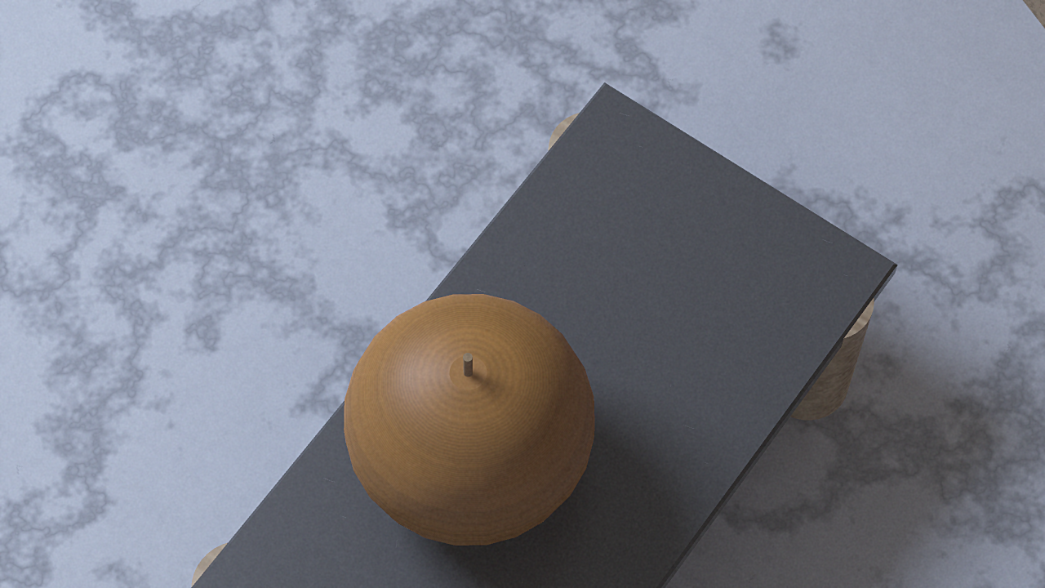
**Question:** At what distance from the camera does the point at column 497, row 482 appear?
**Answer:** 67.2 cm, roughly.

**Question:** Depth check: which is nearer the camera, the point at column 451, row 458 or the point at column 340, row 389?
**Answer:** Looks like the point at column 451, row 458.

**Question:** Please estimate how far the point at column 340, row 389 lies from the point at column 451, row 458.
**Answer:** Just about 14.6 cm.

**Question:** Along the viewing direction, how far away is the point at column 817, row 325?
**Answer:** The point at column 817, row 325 sits about 75.0 cm away.

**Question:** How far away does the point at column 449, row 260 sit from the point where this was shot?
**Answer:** Roughly 82.8 cm.

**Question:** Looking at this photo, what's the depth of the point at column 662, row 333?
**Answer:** The point at column 662, row 333 sits about 74.9 cm away.

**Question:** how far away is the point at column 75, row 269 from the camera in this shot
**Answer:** 82.6 cm or so.

